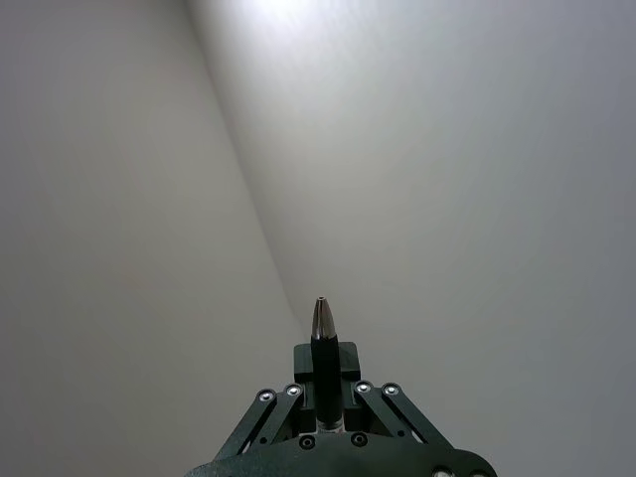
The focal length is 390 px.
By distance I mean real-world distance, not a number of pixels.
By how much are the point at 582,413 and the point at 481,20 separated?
335 mm

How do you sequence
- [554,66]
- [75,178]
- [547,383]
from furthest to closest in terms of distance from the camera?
[75,178], [547,383], [554,66]

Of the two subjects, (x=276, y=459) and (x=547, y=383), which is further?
(x=547, y=383)

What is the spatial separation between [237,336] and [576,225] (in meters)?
0.58

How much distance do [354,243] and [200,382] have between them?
0.37m

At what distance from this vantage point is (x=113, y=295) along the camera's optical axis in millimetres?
630

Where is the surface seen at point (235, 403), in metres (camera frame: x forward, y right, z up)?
(0.691, -0.145, -0.293)

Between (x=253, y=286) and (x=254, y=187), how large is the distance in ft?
0.64

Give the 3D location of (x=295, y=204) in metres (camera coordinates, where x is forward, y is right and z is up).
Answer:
(0.655, -0.036, 0.058)

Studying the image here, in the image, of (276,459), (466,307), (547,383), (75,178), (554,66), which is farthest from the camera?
(75,178)

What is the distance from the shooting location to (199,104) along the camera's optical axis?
77.0 centimetres

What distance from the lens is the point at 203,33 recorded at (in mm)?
758

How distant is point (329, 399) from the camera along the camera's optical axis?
14.3 cm

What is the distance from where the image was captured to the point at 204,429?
657mm

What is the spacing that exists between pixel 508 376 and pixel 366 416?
308 mm

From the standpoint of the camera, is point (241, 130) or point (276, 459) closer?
point (276, 459)

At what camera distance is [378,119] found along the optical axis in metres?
0.44

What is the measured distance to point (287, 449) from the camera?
97mm

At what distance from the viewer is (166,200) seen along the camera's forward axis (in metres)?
0.70

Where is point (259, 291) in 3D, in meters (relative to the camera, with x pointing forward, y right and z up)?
(0.759, -0.111, -0.102)

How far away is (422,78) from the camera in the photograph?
37.3 centimetres

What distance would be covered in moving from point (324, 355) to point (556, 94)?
26.4cm

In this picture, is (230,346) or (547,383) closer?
(547,383)
